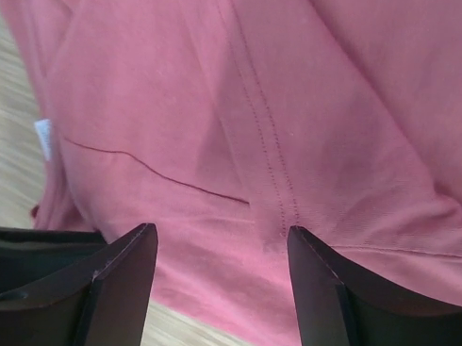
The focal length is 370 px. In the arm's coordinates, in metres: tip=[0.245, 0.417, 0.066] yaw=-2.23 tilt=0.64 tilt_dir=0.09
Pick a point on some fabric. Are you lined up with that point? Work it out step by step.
Fabric: pixel (230, 106)
Where the gripper would land if lowered straight down: (261, 195)
Gap right in the picture ≈ -0.016 m
Gap up in the picture ≈ 0.044 m
Picture right, in the arm's axes = (cos(yaw), sin(yaw)) = (cos(-2.23), sin(-2.23)) = (-0.612, -0.790)
Picture up, in the arm's axes = (-sin(yaw), cos(yaw)) = (0.790, -0.612)
Move = gap right * picture right + gap up * picture up = -0.016 * (-0.612, -0.790) + 0.044 * (0.790, -0.612) = (0.045, -0.014) m
Target = tip + move = (0.245, 0.417) + (0.045, -0.014) = (0.290, 0.403) m
Distance to move = sqrt(0.045^2 + (-0.014)^2) = 0.047 m
Lined up (within 0.02 m)? 0.047 >= 0.02, so no
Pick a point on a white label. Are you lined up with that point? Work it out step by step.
White label: pixel (41, 125)
Where the gripper would land if lowered straight down: (261, 195)
Gap right in the picture ≈ -0.148 m
Gap up in the picture ≈ 0.019 m
Picture right, in the arm's axes = (cos(yaw), sin(yaw)) = (cos(-2.23), sin(-2.23)) = (-0.612, -0.790)
Picture up, in the arm's axes = (-sin(yaw), cos(yaw)) = (0.790, -0.612)
Move = gap right * picture right + gap up * picture up = -0.148 * (-0.612, -0.790) + 0.019 * (0.790, -0.612) = (0.106, 0.105) m
Target = tip + move = (0.245, 0.417) + (0.106, 0.105) = (0.351, 0.522) m
Distance to move = sqrt(0.106^2 + 0.105^2) = 0.149 m
Lined up (within 0.02 m)? 0.149 >= 0.02, so no
